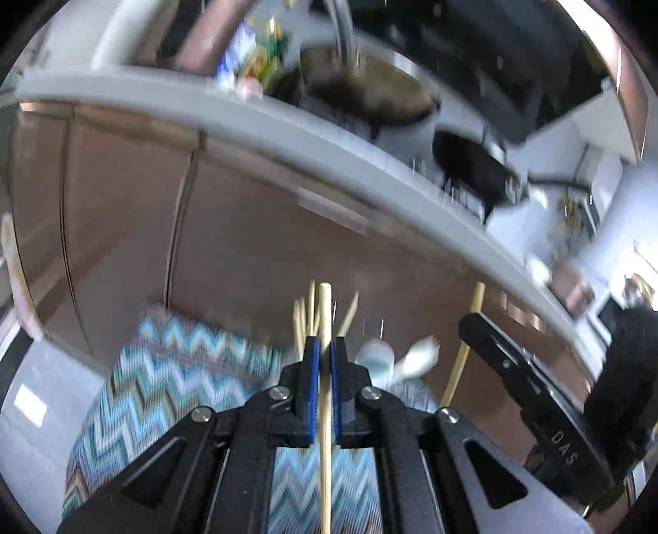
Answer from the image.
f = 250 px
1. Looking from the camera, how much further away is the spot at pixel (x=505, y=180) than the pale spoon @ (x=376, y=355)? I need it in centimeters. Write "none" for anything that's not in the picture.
10.1
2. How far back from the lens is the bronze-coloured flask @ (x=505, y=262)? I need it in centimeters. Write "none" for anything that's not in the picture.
none
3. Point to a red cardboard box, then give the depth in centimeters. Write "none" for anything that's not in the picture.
none
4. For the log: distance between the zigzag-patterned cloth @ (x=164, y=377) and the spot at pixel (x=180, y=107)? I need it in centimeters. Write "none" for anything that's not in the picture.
34.4
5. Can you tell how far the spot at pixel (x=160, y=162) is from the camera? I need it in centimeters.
24.0
